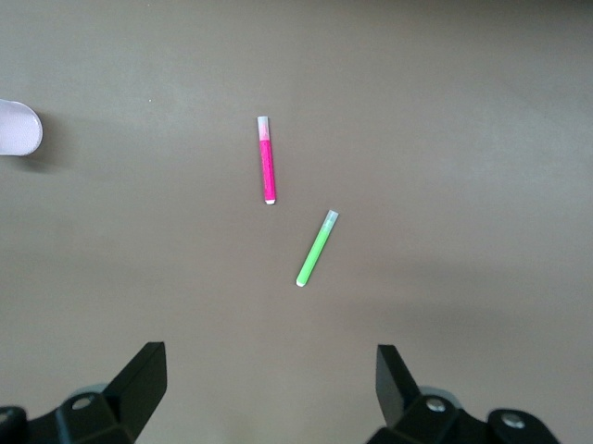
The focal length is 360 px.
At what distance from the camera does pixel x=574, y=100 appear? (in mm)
533
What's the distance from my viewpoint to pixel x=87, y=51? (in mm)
531
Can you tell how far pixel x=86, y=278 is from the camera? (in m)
0.586
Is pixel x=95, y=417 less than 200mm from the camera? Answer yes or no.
yes
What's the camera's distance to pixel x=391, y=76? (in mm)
532
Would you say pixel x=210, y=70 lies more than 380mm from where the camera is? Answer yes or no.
yes
